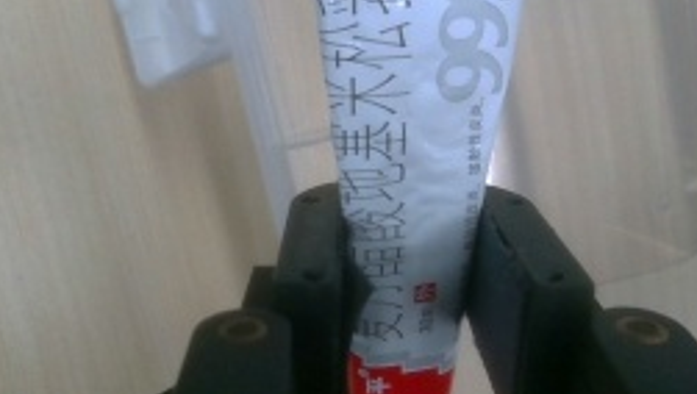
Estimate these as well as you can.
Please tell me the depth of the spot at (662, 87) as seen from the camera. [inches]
10.2 inches

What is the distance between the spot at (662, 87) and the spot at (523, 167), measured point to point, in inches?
2.7 inches

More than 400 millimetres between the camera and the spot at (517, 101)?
no

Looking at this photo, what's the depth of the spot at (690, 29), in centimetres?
25.5 centimetres

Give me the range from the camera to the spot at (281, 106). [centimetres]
24.5 centimetres

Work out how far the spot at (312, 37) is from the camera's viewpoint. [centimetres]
24.2 centimetres

